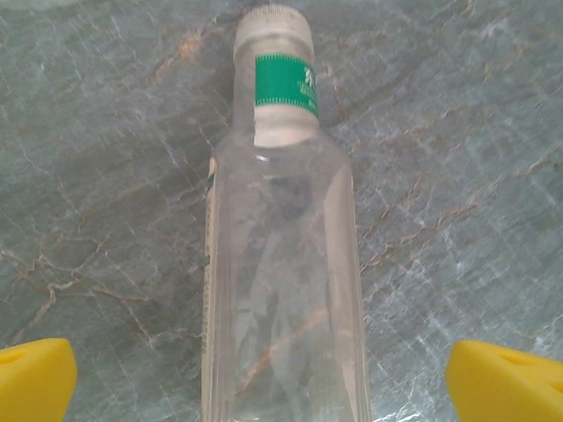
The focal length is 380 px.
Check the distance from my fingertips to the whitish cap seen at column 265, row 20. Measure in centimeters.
15.3 cm
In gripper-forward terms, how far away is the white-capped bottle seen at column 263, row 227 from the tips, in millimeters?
57 mm
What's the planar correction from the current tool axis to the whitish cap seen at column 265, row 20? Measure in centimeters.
right by 0.1 cm, up by 8.0 cm
